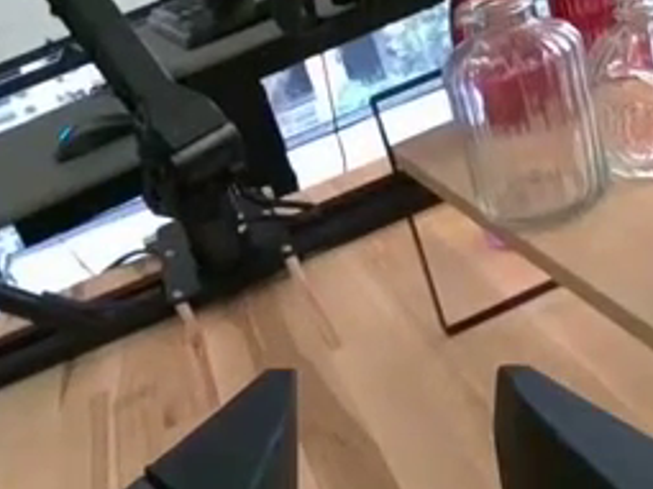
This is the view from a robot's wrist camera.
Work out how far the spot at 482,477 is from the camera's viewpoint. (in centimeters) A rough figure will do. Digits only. 45
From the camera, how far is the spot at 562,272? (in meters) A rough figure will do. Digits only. 0.34
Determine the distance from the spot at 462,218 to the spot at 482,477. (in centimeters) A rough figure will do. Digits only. 33
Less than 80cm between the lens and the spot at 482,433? Yes.
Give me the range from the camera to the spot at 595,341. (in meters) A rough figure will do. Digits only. 0.53
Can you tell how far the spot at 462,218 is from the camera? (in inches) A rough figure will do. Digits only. 29
